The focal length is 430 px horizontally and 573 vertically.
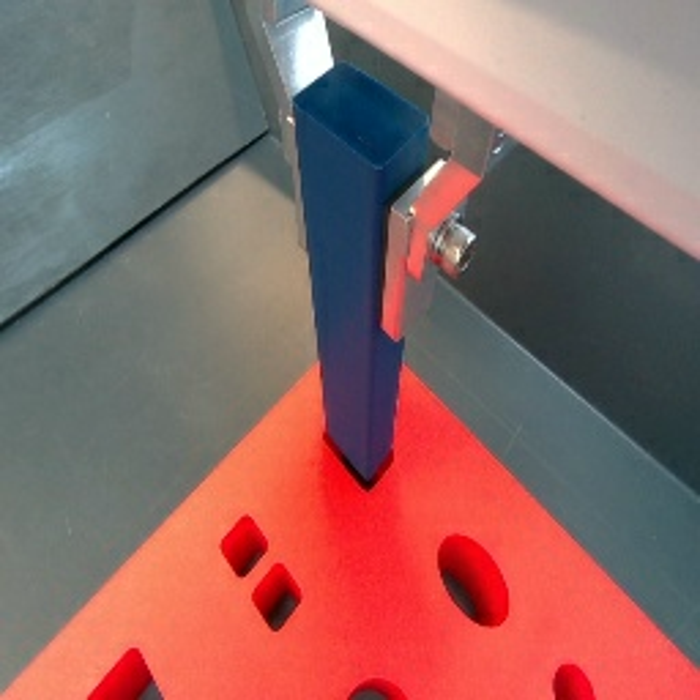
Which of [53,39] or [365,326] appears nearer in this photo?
[365,326]

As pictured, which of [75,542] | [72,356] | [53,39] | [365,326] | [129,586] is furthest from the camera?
[53,39]

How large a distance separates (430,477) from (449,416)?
0.031m

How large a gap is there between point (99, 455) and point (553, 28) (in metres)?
0.302

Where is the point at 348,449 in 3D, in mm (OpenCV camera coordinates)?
(3, 38, 218)

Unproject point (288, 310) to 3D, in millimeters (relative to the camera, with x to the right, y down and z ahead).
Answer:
(-42, -23, 335)

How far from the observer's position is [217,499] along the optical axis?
21.8cm

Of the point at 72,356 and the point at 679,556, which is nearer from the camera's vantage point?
the point at 679,556

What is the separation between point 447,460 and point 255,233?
22.7 cm

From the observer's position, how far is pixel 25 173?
32.5 centimetres

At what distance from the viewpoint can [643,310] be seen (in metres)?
0.265

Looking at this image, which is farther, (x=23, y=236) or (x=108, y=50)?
(x=108, y=50)

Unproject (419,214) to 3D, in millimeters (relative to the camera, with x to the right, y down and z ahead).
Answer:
(20, -26, 109)

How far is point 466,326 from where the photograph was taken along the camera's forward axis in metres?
0.334

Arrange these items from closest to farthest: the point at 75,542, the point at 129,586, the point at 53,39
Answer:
1. the point at 129,586
2. the point at 75,542
3. the point at 53,39

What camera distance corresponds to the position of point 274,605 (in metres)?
0.236

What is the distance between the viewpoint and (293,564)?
0.673ft

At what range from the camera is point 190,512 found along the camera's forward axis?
21.5 cm

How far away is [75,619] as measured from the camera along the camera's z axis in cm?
19.2

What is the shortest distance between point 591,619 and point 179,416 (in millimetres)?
255

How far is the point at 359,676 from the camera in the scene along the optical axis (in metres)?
0.185

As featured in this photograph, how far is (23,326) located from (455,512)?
327mm

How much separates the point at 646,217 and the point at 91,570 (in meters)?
0.290
